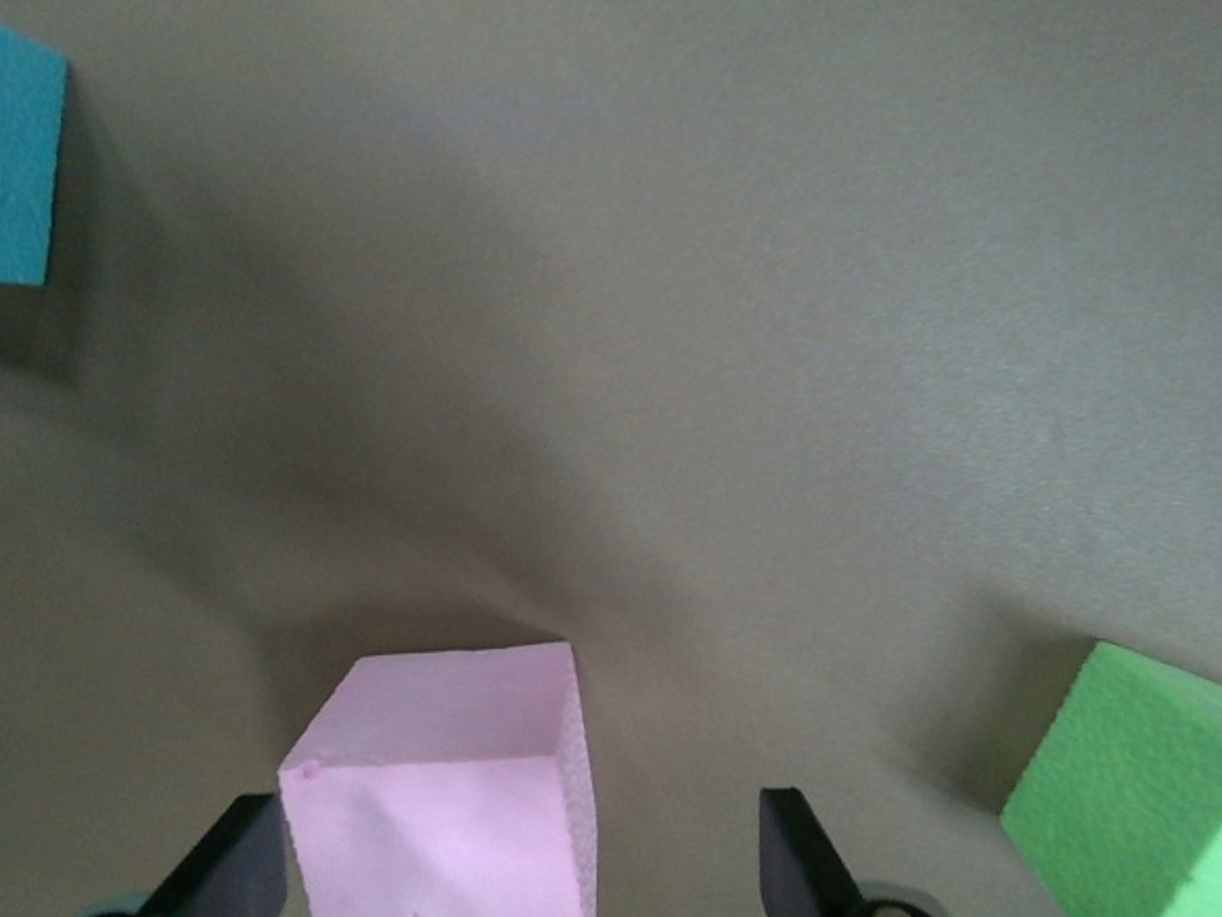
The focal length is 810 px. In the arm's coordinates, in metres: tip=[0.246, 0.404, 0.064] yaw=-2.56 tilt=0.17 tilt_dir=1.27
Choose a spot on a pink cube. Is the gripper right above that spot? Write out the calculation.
Pink cube: at (453, 817)
Where the gripper would land: (529, 777)
Offset right in the image ≈ -0.016 m
Offset up in the image ≈ -0.010 m
Image right, in the arm's axes = (cos(yaw), sin(yaw)) = (cos(-2.56), sin(-2.56)) = (-0.836, -0.549)
Image up, in the arm's axes = (-sin(yaw), cos(yaw)) = (0.549, -0.836)
Move = offset right * image right + offset up * image up = -0.016 * (-0.836, -0.549) + (-0.010) * (0.549, -0.836) = (0.008, 0.017) m
New position = tip + move = (0.246, 0.404) + (0.008, 0.017) = (0.254, 0.421) m
Length of the move = sqrt(0.008^2 + 0.017^2) = 0.019 m
Lined up (within 0.02 m)? 0.019 < 0.02, so yes
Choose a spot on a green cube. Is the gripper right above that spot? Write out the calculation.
Green cube: at (1135, 817)
Where the gripper would land: (529, 777)
Offset right in the image ≈ 0.132 m
Offset up in the image ≈ -0.012 m
Image right, in the arm's axes = (cos(yaw), sin(yaw)) = (cos(-2.56), sin(-2.56)) = (-0.836, -0.549)
Image up, in the arm's axes = (-sin(yaw), cos(yaw)) = (0.549, -0.836)
Move = offset right * image right + offset up * image up = 0.132 * (-0.836, -0.549) + (-0.012) * (0.549, -0.836) = (-0.117, -0.062) m
New position = tip + move = (0.246, 0.404) + (-0.117, -0.062) = (0.129, 0.342) m
Length of the move = sqrt((-0.117)^2 + (-0.062)^2) = 0.132 m
Lined up (within 0.02 m)? 0.132 >= 0.02, so no
